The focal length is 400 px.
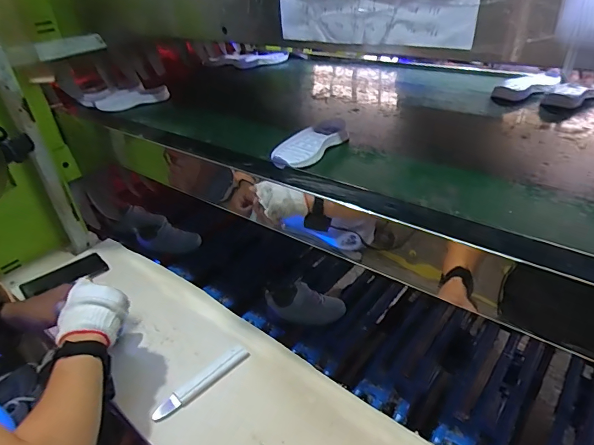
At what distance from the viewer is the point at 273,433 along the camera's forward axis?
0.573 metres

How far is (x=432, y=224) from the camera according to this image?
45.4 cm

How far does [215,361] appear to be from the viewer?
0.673 meters

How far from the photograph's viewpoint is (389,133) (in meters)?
0.687

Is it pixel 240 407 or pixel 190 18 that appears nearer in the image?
pixel 240 407

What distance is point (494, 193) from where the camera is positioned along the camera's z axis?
0.510 m

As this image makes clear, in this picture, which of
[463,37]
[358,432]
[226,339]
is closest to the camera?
[463,37]

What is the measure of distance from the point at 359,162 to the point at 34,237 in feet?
3.000

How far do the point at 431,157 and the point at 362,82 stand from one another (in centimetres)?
41.4

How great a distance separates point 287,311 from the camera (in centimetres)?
80.1

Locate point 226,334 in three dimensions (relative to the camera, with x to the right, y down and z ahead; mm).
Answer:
(-124, 200, 717)

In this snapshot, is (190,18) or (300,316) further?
(190,18)

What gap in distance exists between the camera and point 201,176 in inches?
52.99

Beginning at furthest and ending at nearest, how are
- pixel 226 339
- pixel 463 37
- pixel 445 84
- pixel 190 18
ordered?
1. pixel 190 18
2. pixel 445 84
3. pixel 226 339
4. pixel 463 37

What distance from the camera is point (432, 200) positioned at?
0.511 meters

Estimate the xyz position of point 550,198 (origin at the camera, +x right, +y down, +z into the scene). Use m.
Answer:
(0.310, -0.030, 0.493)

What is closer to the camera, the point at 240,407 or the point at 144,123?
the point at 240,407

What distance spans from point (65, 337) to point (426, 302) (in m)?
0.646

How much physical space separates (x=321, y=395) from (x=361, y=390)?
0.117 meters

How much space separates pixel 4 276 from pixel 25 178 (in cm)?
25.7

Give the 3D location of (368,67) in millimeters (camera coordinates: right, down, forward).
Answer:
(186, -407, 1057)

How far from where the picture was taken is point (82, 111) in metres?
0.851

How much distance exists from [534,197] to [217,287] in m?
0.691
